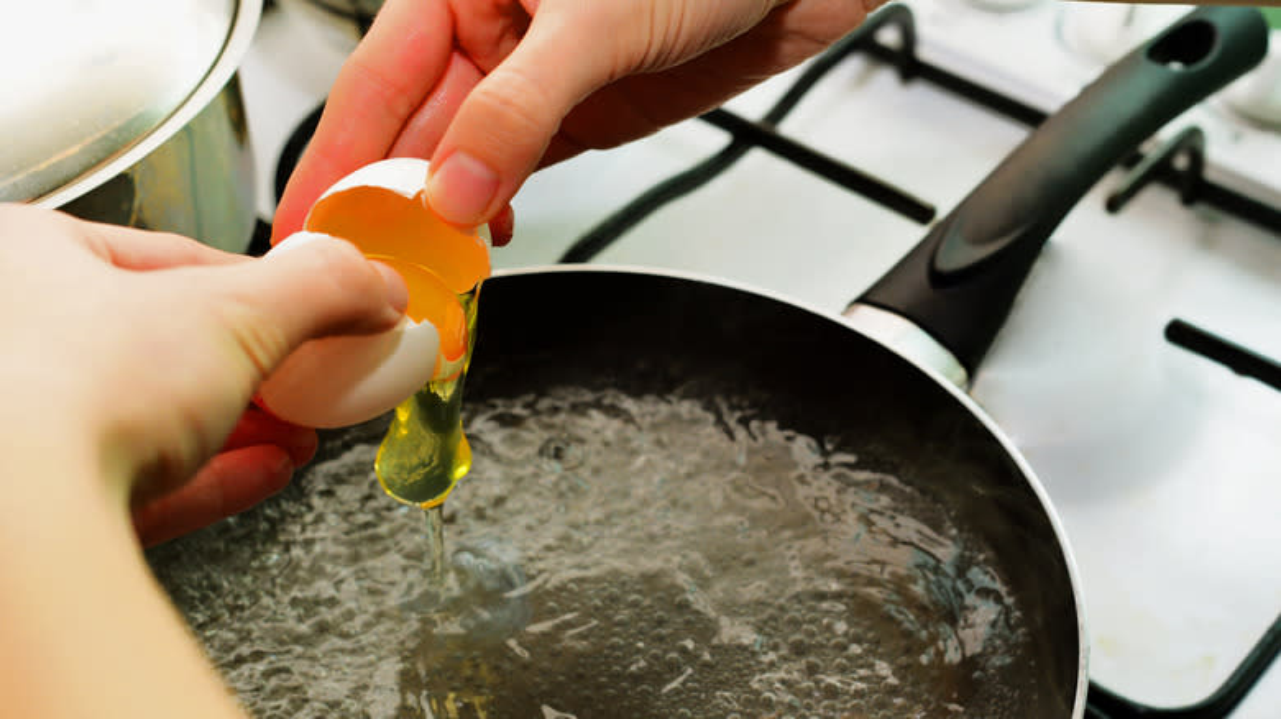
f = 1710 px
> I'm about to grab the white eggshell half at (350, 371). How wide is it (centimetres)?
Around 4.0 centimetres, I'd say.
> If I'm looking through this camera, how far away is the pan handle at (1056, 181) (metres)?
It's about 0.470 metres away.
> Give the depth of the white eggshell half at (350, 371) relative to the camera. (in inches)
The depth is 13.7 inches.
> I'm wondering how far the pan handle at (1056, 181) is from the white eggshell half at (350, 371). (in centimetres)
About 21.9 centimetres, straight-line.
